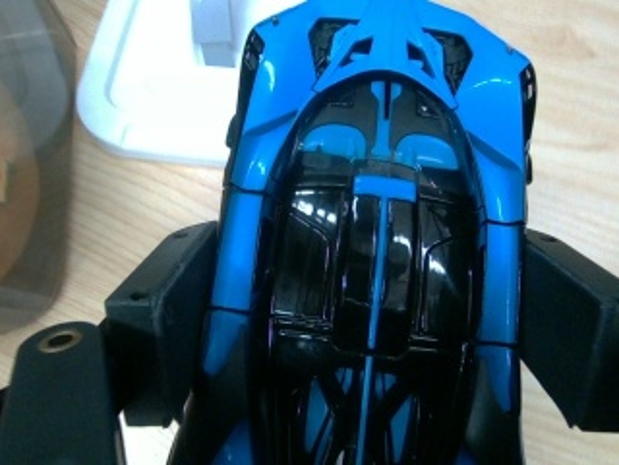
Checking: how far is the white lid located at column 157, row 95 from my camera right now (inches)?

Roughly 10.2 inches.

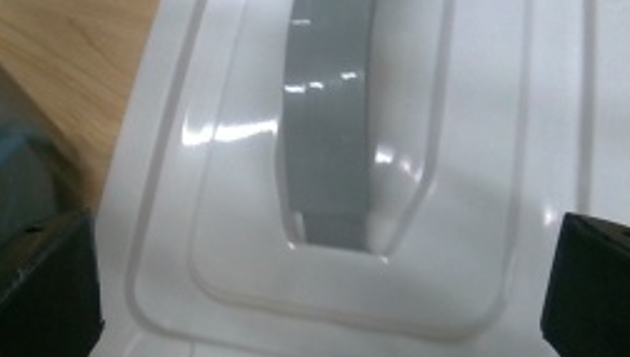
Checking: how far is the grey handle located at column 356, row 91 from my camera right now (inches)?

Roughly 5.9 inches.

